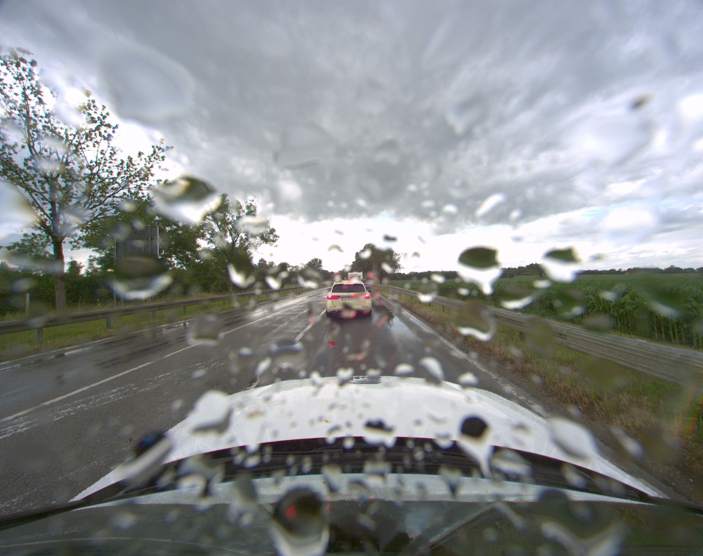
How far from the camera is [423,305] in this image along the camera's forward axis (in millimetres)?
13005

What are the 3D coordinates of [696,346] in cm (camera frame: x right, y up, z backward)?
(1060, -214, -819)

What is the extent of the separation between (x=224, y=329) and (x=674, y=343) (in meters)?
13.9

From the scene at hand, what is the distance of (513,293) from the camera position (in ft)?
59.3

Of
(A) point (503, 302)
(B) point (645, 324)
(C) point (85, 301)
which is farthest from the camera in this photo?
(C) point (85, 301)

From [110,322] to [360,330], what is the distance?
10252 millimetres

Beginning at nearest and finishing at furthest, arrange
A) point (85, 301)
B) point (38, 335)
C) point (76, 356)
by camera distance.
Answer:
point (38, 335) → point (76, 356) → point (85, 301)

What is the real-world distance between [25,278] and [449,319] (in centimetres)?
3507

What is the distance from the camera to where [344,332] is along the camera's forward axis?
9.58m

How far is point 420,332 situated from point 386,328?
107cm

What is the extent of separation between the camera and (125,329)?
9140mm

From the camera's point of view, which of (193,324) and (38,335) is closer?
(38,335)

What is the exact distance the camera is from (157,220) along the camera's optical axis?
34121 millimetres

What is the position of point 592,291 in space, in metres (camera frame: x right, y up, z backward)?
(11.39, -0.71, -12.70)

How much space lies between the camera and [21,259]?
22.9 meters

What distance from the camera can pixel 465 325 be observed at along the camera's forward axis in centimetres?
710

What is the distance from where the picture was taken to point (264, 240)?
95.0 ft

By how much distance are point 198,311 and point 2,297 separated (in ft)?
69.2

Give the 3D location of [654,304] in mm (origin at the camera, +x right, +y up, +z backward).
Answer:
(10961, -1012, -9668)

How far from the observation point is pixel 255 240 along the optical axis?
30.4 m

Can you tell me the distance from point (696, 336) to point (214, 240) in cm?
3074

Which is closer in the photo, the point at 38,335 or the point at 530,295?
the point at 38,335

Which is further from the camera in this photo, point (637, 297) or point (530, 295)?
point (530, 295)
